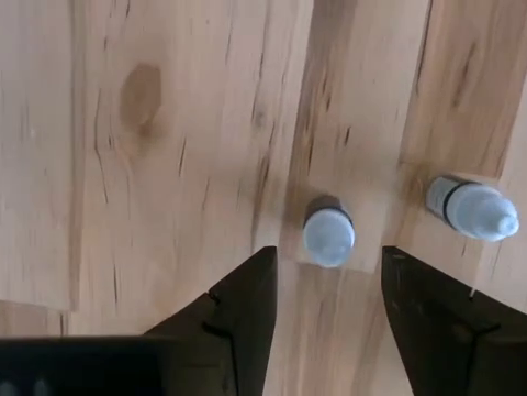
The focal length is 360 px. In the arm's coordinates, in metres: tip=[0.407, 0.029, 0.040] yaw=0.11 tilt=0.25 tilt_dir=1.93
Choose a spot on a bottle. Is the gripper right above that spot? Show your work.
Bottle: at (462, 201)
Going straight down, the gripper lands at: (329, 255)
Gap right in the image: about 0.044 m
Gap up in the image: about 0.016 m
Image right, in the arm's axes = (cos(yaw), sin(yaw)) = (cos(0.11), sin(0.11)) = (0.994, 0.110)
Image up, in the arm's axes = (-sin(yaw), cos(yaw)) = (-0.110, 0.994)
Move = gap right * image right + gap up * image up = 0.044 * (0.994, 0.110) + 0.016 * (-0.110, 0.994) = (0.042, 0.021) m
New position = tip + move = (0.407, 0.029) + (0.042, 0.021) = (0.449, 0.050) m
Length of the move = sqrt(0.042^2 + 0.021^2) = 0.047 m
Lined up (within 0.02 m)? 0.047 >= 0.02, so no
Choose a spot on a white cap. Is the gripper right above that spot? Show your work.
White cap: at (328, 229)
Going straight down, the gripper lands at: (329, 255)
Gap right in the image: about -0.001 m
Gap up in the image: about 0.007 m
Image right, in the arm's axes = (cos(yaw), sin(yaw)) = (cos(0.11), sin(0.11)) = (0.994, 0.110)
Image up, in the arm's axes = (-sin(yaw), cos(yaw)) = (-0.110, 0.994)
Move = gap right * image right + gap up * image up = -0.001 * (0.994, 0.110) + 0.007 * (-0.110, 0.994) = (-0.002, 0.007) m
New position = tip + move = (0.407, 0.029) + (-0.002, 0.007) = (0.405, 0.036) m
Length of the move = sqrt((-0.002)^2 + 0.007^2) = 0.007 m
Lined up (within 0.02 m)? 0.007 < 0.02, so yes
